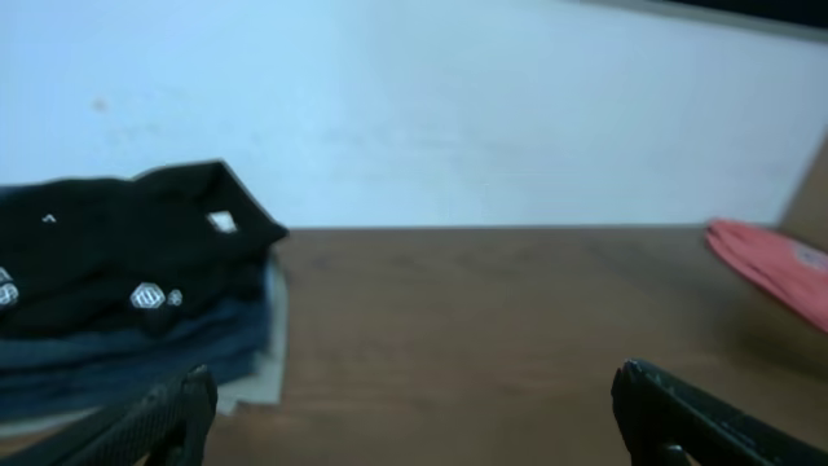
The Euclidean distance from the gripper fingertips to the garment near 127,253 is 31.8 centimeters.
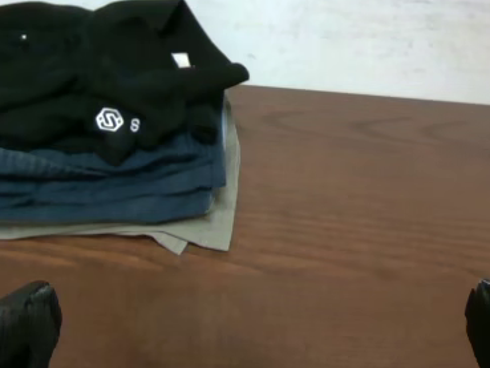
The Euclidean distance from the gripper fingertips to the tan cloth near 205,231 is 25.2 centimeters.
